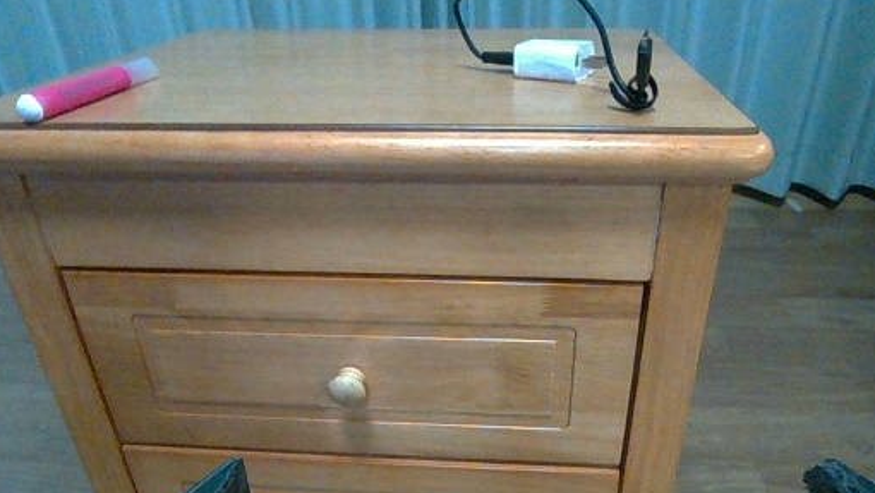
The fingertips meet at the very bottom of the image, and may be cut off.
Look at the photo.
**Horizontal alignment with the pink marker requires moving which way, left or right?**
left

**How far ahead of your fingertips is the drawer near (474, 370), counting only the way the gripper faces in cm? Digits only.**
29.3

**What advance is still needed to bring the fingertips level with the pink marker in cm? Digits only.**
33.0

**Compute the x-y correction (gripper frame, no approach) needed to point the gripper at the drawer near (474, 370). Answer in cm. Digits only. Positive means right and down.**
-0.1, 17.9

